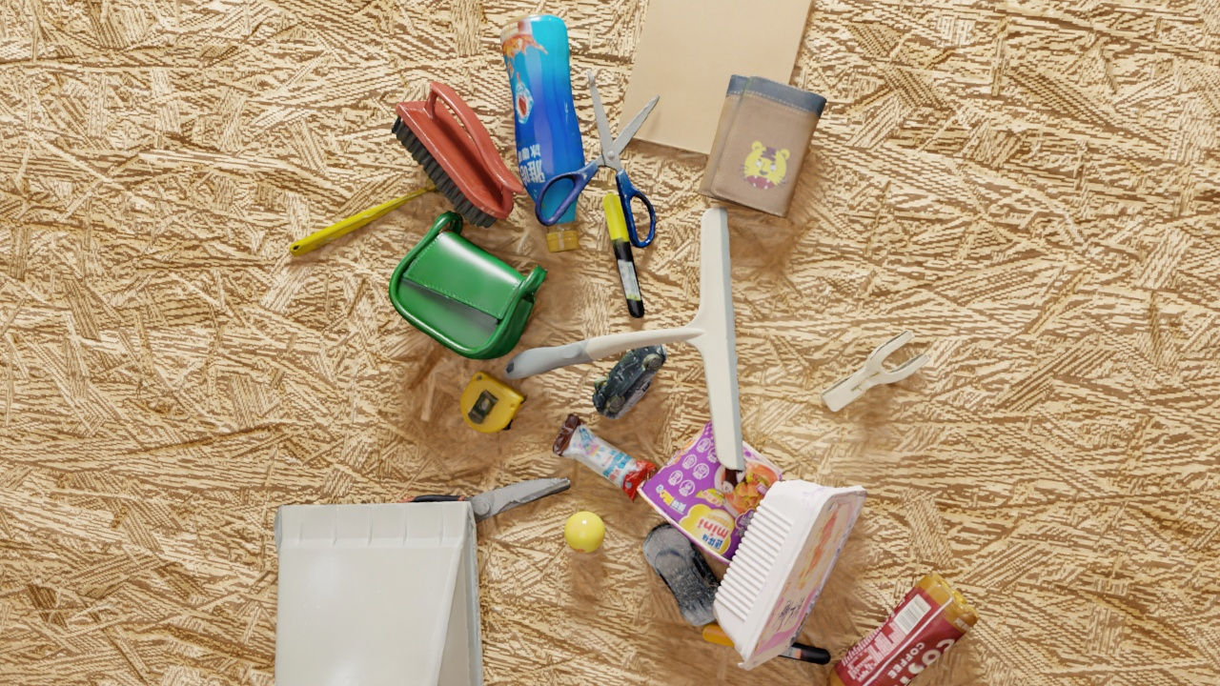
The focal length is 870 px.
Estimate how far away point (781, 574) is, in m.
0.760
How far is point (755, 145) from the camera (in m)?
0.786
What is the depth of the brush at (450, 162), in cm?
84.1
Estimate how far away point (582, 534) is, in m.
0.839
